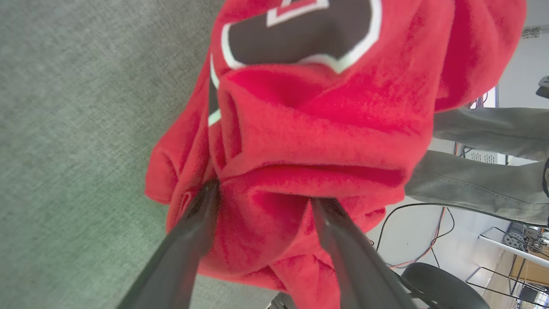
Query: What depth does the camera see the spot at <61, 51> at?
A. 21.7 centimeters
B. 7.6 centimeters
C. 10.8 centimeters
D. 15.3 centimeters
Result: B. 7.6 centimeters
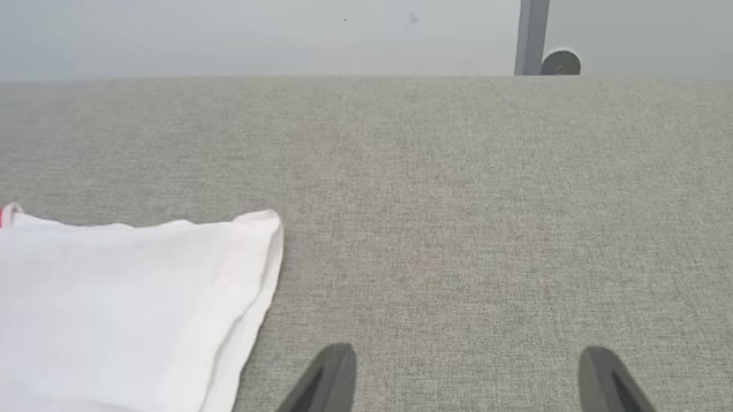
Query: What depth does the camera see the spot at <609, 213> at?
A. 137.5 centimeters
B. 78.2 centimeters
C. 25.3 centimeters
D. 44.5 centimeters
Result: C. 25.3 centimeters
